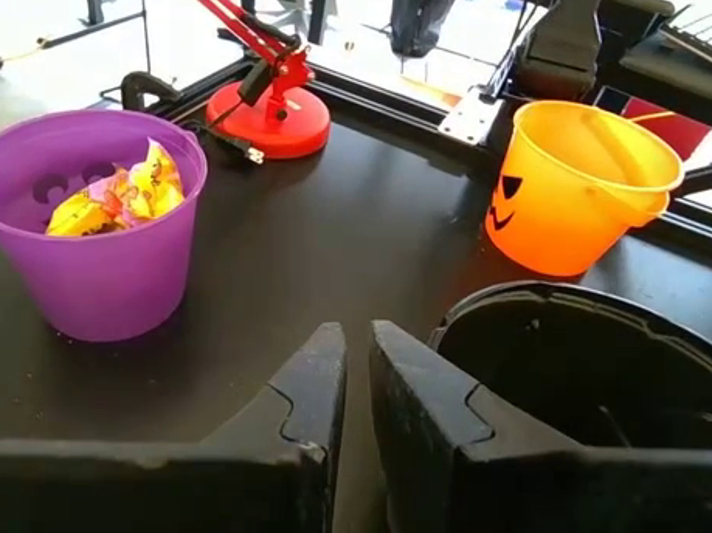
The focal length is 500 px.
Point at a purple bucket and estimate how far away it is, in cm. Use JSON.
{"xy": [107, 267], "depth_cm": 29.9}
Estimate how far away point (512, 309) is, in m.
0.264
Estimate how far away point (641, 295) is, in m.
0.475
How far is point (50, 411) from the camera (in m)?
0.325
